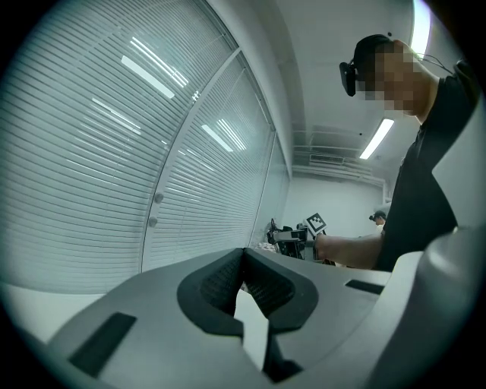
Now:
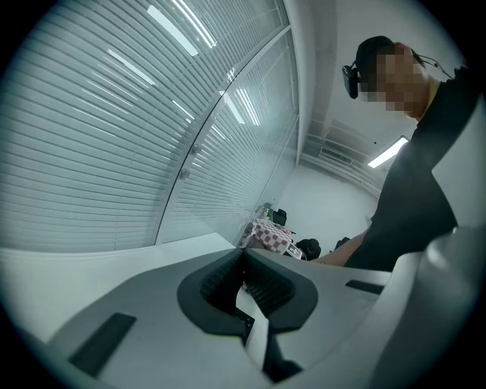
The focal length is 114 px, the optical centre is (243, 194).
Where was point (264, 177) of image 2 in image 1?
[253, 201]
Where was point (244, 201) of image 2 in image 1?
[236, 230]
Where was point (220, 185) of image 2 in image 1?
[198, 222]
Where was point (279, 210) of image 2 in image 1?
[284, 227]
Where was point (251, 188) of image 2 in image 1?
[240, 215]
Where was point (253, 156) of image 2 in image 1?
[231, 185]
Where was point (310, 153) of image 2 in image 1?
[300, 163]
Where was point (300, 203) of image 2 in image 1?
[304, 215]
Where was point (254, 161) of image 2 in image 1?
[233, 189]
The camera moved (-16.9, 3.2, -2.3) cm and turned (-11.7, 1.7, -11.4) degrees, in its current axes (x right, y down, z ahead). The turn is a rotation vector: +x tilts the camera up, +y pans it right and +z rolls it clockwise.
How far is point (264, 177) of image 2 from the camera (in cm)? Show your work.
Same point in image 1: (253, 201)
Lens distortion: small
Without the rotation = (253, 201) rotated by (11.7, -1.7, 11.4) degrees = (250, 179)
Disparity in x = 250 - 264 = -14 px
Pixels from centre = 250 - 243 = 7 px
Depth = (focal length * move right - pixels from centre * move ahead) / disparity = (114 * (-16.9) - 7 * (-2.3)) / (-14) = (-1926.6 - (-16.1)) / (-14) = -1910.5 / (-14) = 136.5 cm
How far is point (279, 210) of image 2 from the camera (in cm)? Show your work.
Same point in image 1: (284, 227)
Lens distortion: small
Without the rotation = (284, 227) rotated by (11.7, -1.7, 11.4) degrees = (274, 209)
Disparity in x = 274 - 279 = -5 px, too small to triangulate
Depth ≈ 387.4 cm
